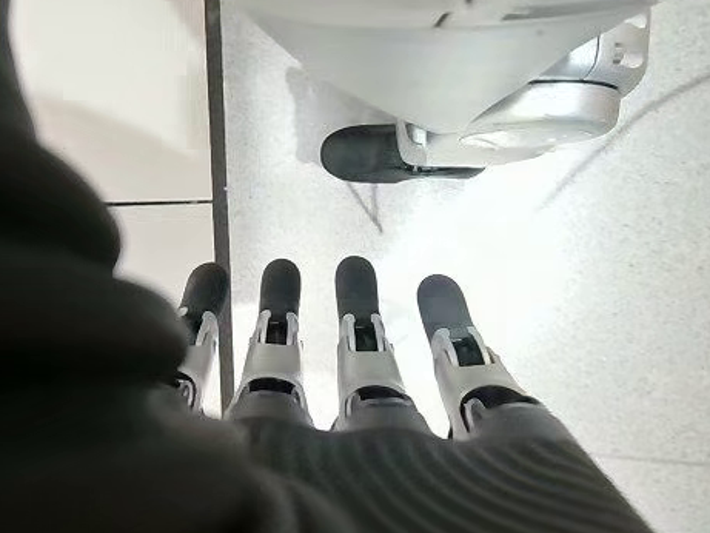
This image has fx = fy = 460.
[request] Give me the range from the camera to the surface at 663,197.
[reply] 0.537m.
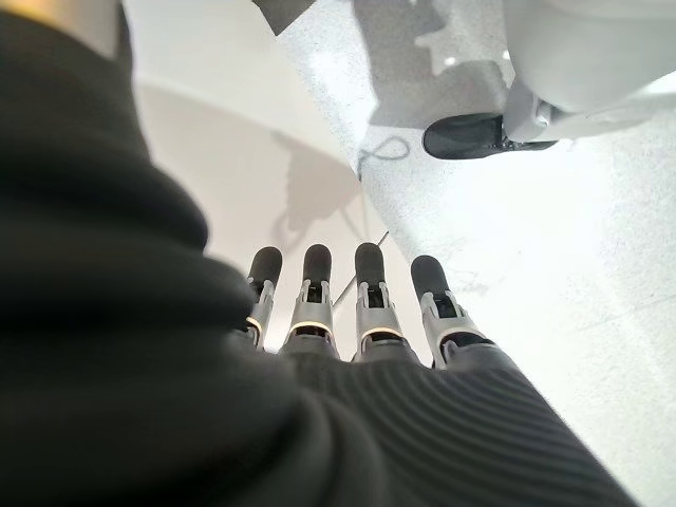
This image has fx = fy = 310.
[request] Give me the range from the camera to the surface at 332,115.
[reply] 0.564m.
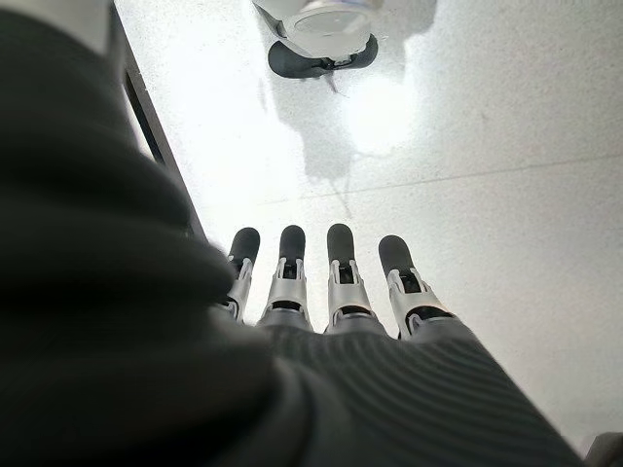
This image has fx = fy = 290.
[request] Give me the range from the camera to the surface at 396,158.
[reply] 0.522m.
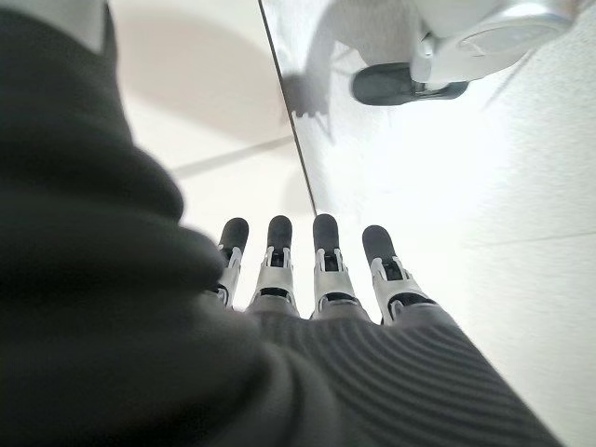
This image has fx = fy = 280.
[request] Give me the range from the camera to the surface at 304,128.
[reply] 0.562m.
